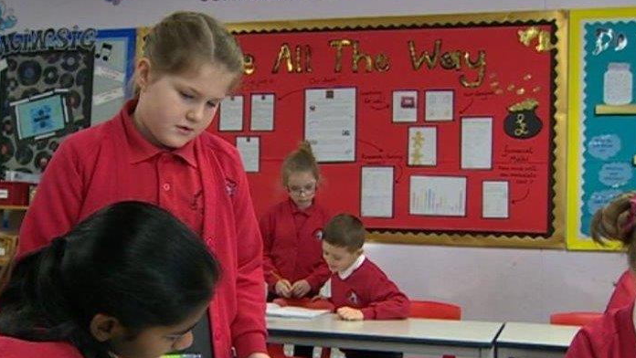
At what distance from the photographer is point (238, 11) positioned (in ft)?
16.8

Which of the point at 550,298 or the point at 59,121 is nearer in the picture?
the point at 550,298

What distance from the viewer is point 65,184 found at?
130 centimetres

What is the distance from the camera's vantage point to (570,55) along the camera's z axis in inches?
177

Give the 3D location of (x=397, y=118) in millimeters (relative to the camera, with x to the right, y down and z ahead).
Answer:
(477, -362, 4742)

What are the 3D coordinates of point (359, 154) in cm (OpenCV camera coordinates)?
(25, -15, 479)

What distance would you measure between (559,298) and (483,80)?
1.31 m

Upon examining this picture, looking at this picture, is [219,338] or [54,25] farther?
[54,25]

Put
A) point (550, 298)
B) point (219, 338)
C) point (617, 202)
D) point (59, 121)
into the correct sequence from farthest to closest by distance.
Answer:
point (59, 121), point (550, 298), point (617, 202), point (219, 338)

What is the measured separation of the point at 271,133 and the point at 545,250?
69.9 inches

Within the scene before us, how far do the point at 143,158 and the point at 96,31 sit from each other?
4.23 meters

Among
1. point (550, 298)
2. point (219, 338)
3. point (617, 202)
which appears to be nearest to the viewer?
point (219, 338)

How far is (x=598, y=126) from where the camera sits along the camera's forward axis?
14.6ft

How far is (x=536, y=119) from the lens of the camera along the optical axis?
4518 millimetres

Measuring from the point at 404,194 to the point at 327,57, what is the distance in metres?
0.97

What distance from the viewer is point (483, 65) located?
4.62 metres

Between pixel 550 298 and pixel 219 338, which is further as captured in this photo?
pixel 550 298

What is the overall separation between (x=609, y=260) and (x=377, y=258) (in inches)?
51.0

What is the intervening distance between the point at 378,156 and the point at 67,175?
354 centimetres

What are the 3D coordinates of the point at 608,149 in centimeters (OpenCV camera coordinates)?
(160, -16, 442)

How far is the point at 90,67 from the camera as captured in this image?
209 inches

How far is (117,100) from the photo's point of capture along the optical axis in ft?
17.2

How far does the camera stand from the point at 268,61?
4975mm
